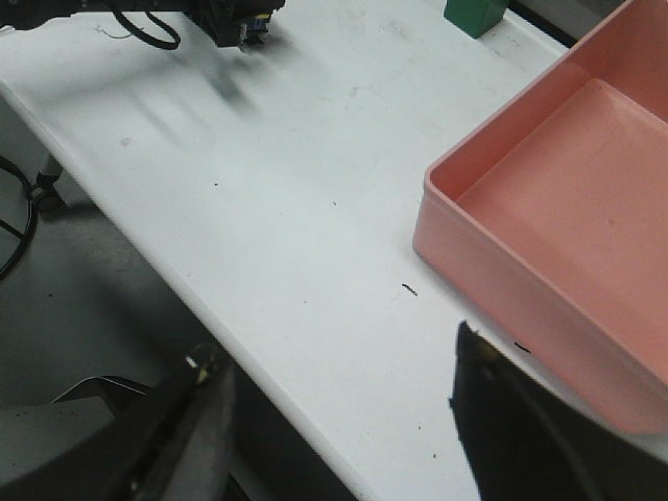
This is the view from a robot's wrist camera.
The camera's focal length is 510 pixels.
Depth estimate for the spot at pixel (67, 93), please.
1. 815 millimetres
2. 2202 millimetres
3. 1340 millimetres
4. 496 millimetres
4
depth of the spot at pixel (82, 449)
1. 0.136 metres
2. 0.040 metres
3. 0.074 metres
3
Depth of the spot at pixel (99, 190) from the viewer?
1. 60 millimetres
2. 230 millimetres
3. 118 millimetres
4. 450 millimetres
4
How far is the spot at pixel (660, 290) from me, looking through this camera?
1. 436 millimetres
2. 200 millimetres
1
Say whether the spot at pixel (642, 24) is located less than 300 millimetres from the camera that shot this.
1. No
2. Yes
1
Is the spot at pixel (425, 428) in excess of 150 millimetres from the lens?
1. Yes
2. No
1
